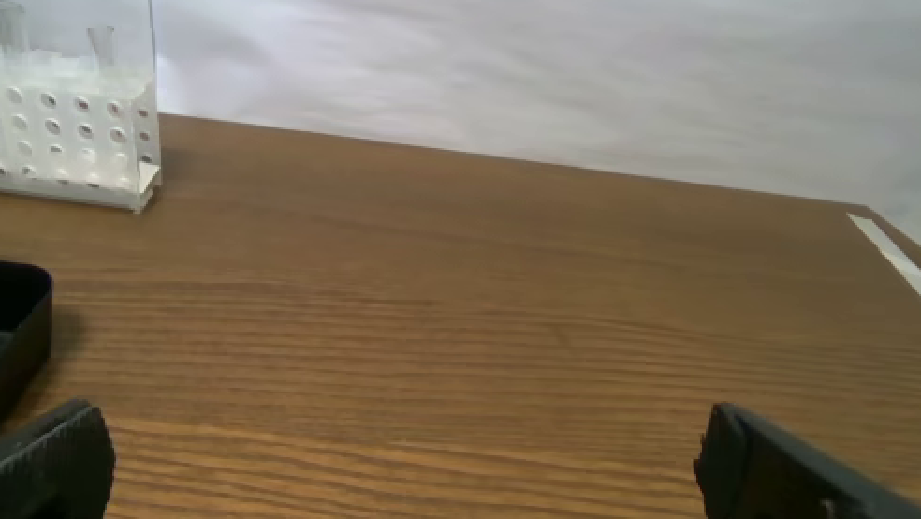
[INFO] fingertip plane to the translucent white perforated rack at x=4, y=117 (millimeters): 306
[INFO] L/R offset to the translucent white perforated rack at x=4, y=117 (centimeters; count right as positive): -29.2
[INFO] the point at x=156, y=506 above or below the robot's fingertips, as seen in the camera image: below
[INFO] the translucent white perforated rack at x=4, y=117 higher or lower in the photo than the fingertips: higher
